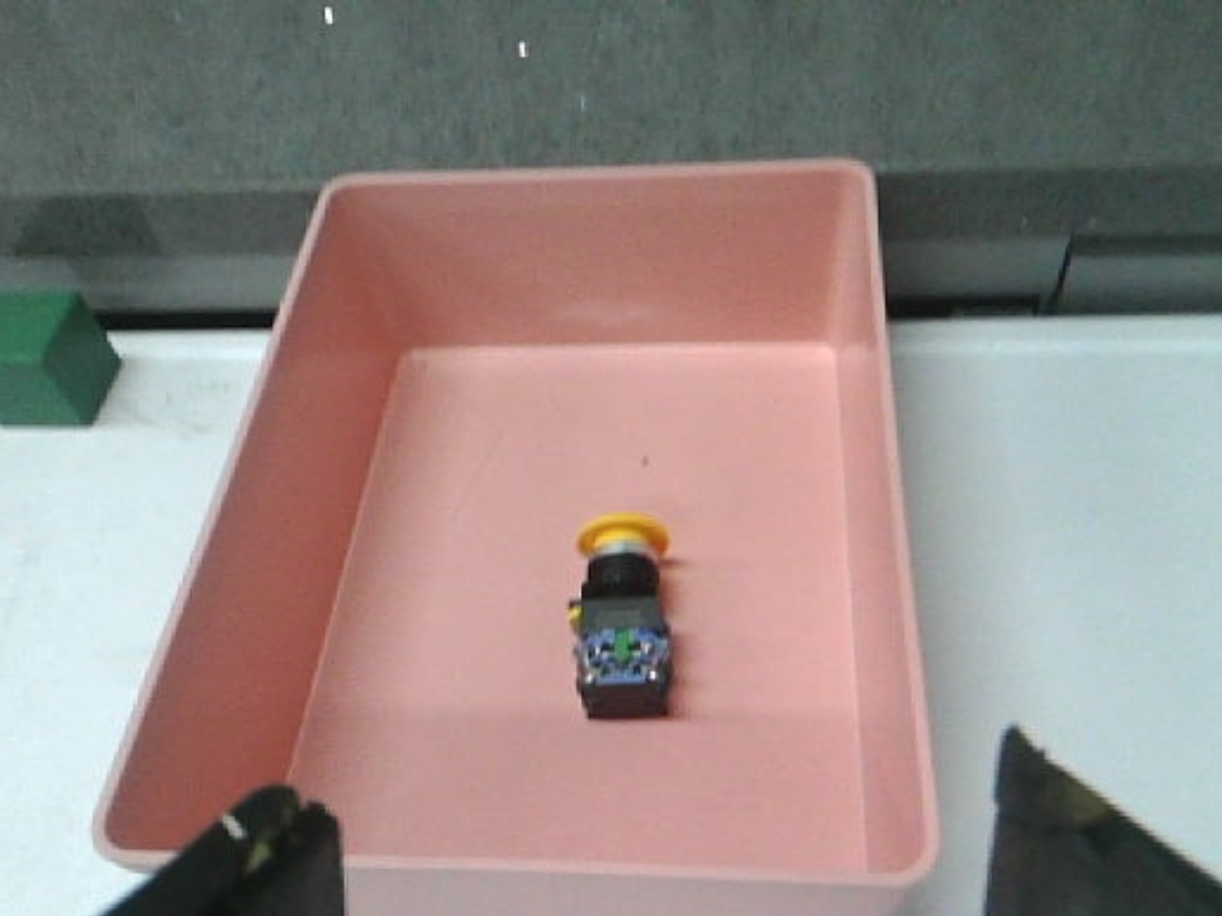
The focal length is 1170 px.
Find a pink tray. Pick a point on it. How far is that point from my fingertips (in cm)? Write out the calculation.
Where the fingertips would meet: pixel (663, 862), depth: about 11.7 cm
Pink tray: pixel (523, 902), depth: about 34.9 cm
Ahead = object depth - fingertip depth = 34.9 - 11.7 = 23.2 cm
Right of the fingertips: about -3.6 cm
Down from the fingertips: about 7.6 cm
Straight-line distance = sqrt(ahead^2 + right^2 + down^2) = sqrt(23.2^2 + (-3.6)^2 + 7.6^2) = 24.7 cm
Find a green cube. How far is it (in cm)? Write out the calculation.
Pixel: (32, 357)
Edges: (34, 293), (34, 425)
Apparent size = 425 - 293 = 132 px
Actual size: about 6.4 cm
Distance from the camera = focal length * actual size / apparent size = 1170 * 6.4 / 132 = 56.7 cm
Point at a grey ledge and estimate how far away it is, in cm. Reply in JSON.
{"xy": [641, 96], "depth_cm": 55.4}
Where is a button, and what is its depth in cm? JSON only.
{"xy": [620, 620], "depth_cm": 44.5}
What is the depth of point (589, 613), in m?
0.448
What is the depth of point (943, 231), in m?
0.534
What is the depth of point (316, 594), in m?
0.484
